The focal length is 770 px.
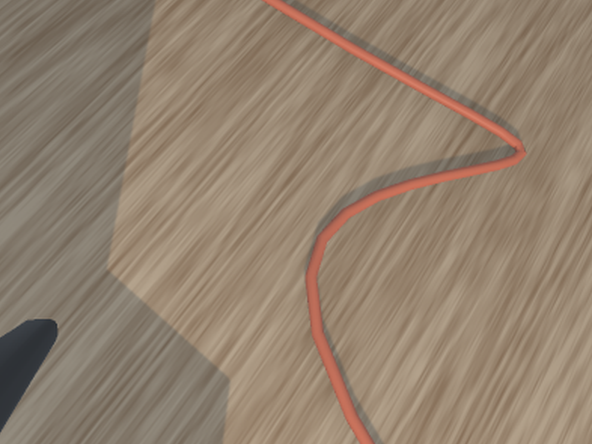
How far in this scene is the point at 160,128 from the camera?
0.30 meters

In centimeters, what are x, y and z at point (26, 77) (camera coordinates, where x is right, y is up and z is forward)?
(-10.3, 5.5, 29.3)

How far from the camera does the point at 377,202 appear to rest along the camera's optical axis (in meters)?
0.31

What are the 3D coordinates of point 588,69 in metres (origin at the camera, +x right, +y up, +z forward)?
(0.141, 0.073, 0.369)

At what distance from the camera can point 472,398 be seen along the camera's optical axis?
282mm

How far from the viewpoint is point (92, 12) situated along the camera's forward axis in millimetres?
313

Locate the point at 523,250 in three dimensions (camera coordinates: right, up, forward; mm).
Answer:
(94, -12, 316)

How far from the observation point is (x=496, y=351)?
29.3 cm

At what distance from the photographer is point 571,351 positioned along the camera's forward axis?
0.987 feet

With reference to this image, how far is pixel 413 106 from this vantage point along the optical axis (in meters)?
0.33

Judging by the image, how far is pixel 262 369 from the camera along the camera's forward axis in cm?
26.8

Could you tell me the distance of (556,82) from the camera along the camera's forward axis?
36.1 cm
